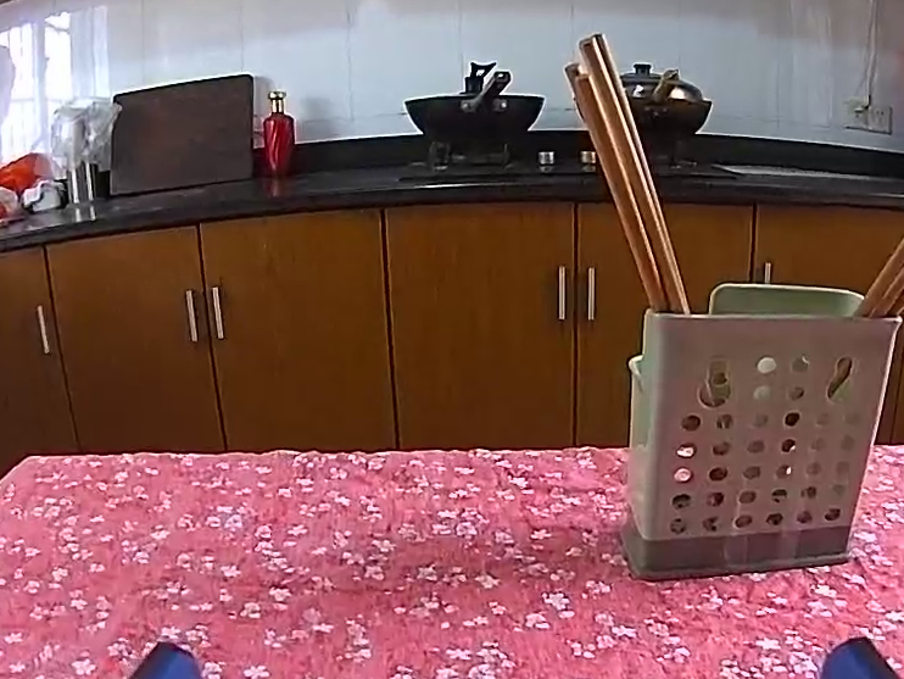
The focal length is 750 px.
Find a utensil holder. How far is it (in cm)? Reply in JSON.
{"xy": [758, 399], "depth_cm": 35.4}
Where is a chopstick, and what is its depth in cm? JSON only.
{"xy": [589, 95], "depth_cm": 28.3}
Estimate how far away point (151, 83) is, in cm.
175.8
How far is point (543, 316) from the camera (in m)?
1.522
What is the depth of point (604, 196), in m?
1.438
